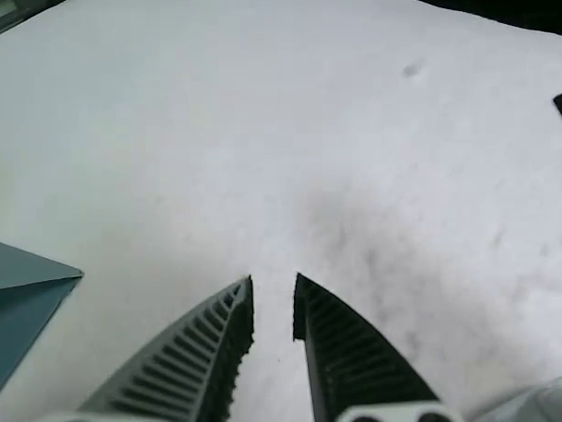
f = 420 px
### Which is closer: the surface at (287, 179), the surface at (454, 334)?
The surface at (454, 334)

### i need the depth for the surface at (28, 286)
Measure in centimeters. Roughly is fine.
Roughly 23 centimeters

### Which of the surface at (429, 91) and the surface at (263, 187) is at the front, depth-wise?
The surface at (263, 187)

